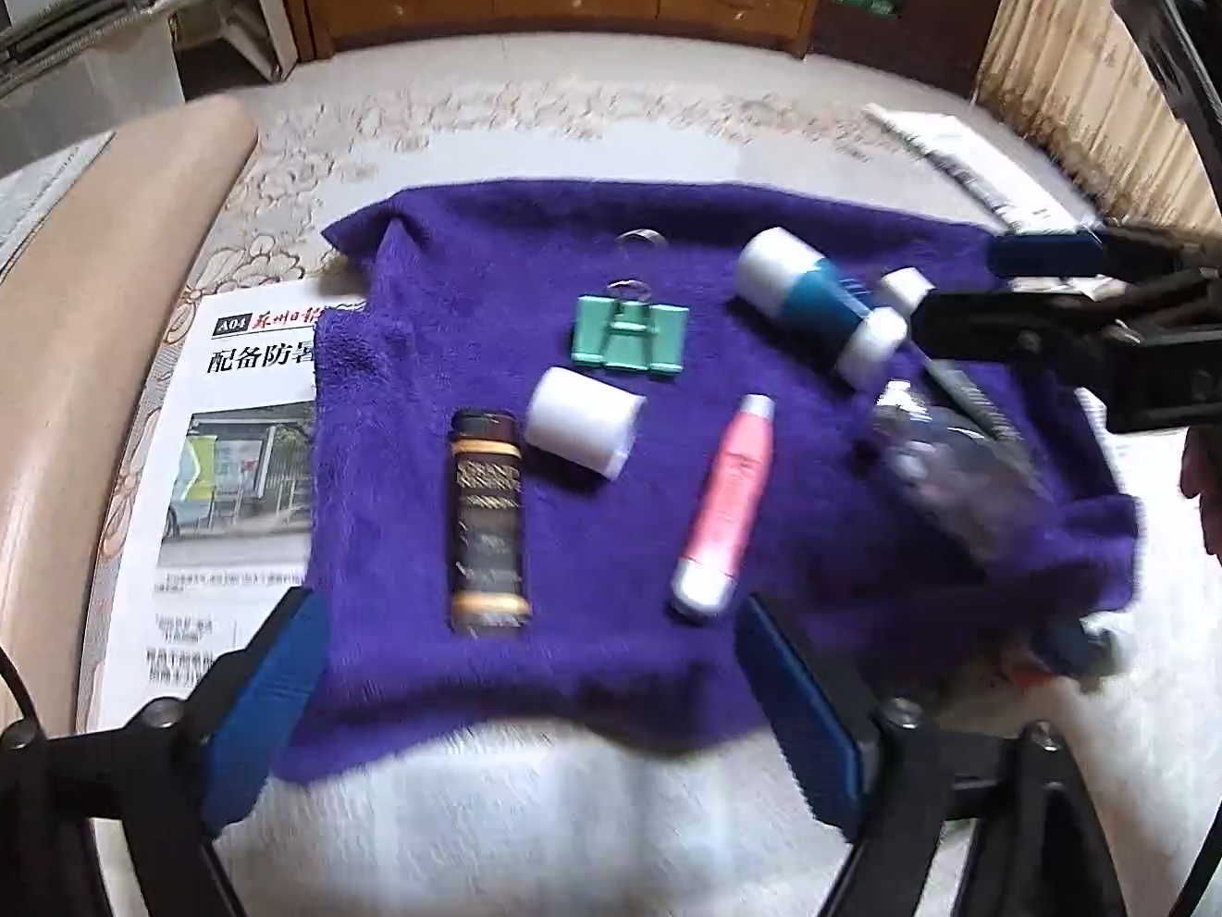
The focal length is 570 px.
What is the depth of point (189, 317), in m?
0.251
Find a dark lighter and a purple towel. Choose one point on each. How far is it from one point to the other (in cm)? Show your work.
Dark lighter: at (487, 522), depth ≈ 17.3 cm
Purple towel: at (501, 244), depth ≈ 25.0 cm
Gap across the image ≈ 11.5 cm
Depth gap = 25.0 − 17.3 = 7.7 cm
Straight-line distance = √(gap across the image² + depth gap²) = √(11.5² + 7.7²) = 13.8 cm
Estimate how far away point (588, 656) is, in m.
0.132
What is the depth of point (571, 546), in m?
0.182
